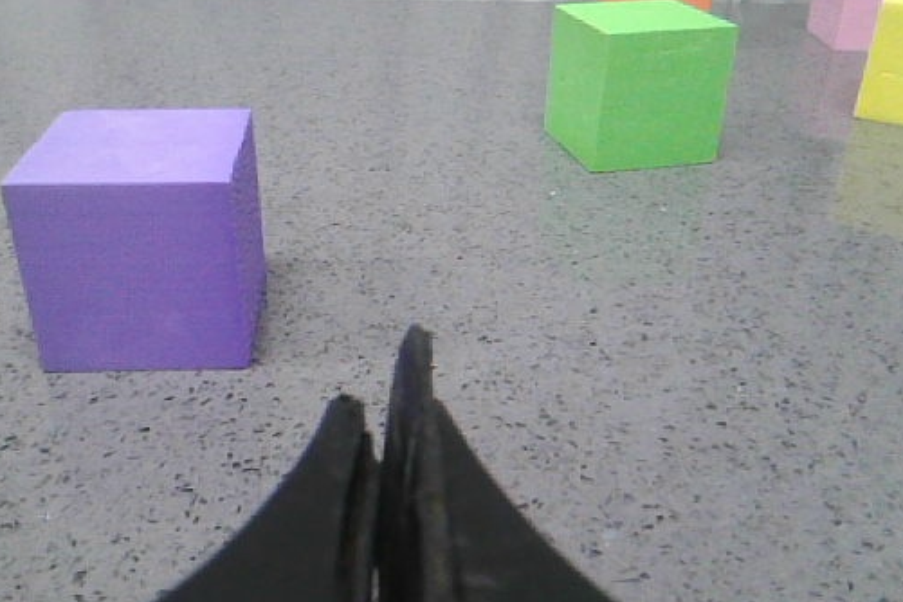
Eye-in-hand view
Please work out how wide the green cube at [637, 82] is.
A. 8.1 centimetres
B. 5.0 centimetres
C. 21.3 centimetres
D. 13.1 centimetres

A. 8.1 centimetres

How far off is the grey table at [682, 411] from the purple cube at [145, 238]?
A. 15.3 centimetres
B. 7.5 centimetres

A. 15.3 centimetres

Which one is deeper in the image, the green cube at [637, 82] or the purple cube at [145, 238]?
A. the purple cube
B. the green cube

B. the green cube

